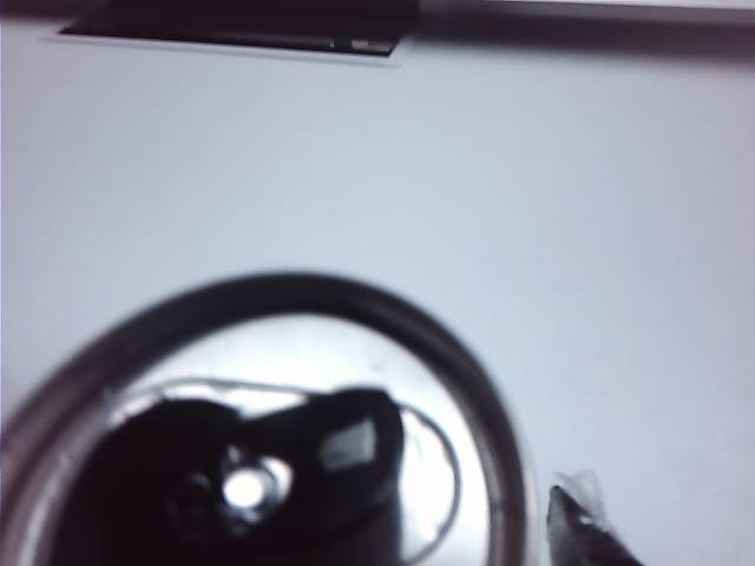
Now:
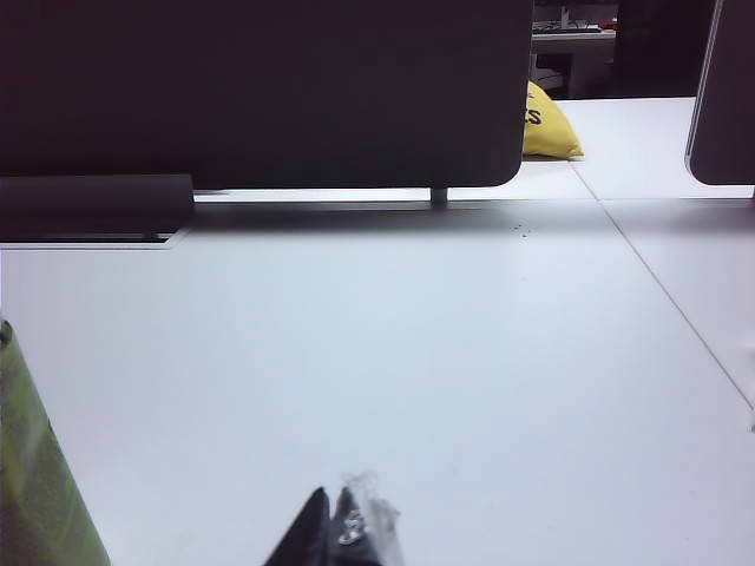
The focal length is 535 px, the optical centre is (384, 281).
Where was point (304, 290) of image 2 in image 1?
[621, 152]
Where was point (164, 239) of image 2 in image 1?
[385, 52]
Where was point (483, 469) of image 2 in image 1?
out of view
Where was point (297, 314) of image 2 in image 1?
[625, 195]
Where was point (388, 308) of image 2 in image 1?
out of view
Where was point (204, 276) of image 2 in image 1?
[456, 113]
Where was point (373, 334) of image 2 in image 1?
out of view
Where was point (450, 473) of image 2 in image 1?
out of view
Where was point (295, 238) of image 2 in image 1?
[574, 60]
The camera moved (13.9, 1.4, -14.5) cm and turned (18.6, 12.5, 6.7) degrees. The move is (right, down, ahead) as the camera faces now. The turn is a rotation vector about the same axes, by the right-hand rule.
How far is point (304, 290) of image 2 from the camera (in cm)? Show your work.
Same point in image 1: (621, 152)
Lens distortion: small
Corrected for the turn = (621, 152) rotated by (-18.6, -12.5, -6.7) degrees = (481, 313)
Disparity in x = 481 - 304 = 177 px
Pixels from centre = 481 - 384 = 97 px
Depth = (focal length × move right - pixels from centre × move ahead) / disparity = (535 × 13.9 - 97 × (-14.5)) / 177 = (7436.5 - (-1406.5)) / 177 = 8843 / 177 = 50.0 cm
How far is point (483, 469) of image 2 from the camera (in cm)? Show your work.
Same point in image 1: out of view, so can't triangulate
Depth by eye ≈ 30.3 cm
